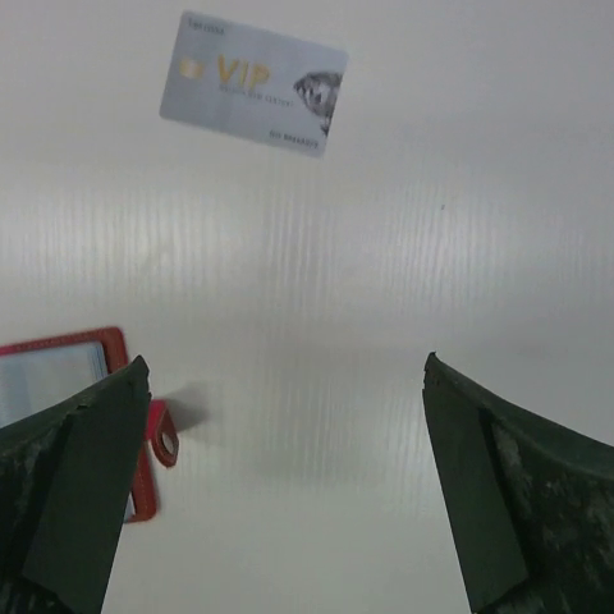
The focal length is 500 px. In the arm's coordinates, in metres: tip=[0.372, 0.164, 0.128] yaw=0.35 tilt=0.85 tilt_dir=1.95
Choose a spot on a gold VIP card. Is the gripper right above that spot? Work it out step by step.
Gold VIP card: at (246, 82)
Going straight down, the gripper lands at: (301, 342)
Error right in the image ~ -0.025 m
Error up in the image ~ 0.132 m
Image right, in the arm's axes = (cos(yaw), sin(yaw)) = (cos(0.35), sin(0.35)) = (0.939, 0.343)
Image up, in the arm's axes = (-sin(yaw), cos(yaw)) = (-0.343, 0.939)
Move = error right * image right + error up * image up = -0.025 * (0.939, 0.343) + 0.132 * (-0.343, 0.939) = (-0.069, 0.115) m
New position = tip + move = (0.372, 0.164) + (-0.069, 0.115) = (0.303, 0.279) m
Length of the move = sqrt((-0.069)**2 + 0.115**2) = 0.134 m
Lined up (within 0.02 m)? 0.134 >= 0.02, so no
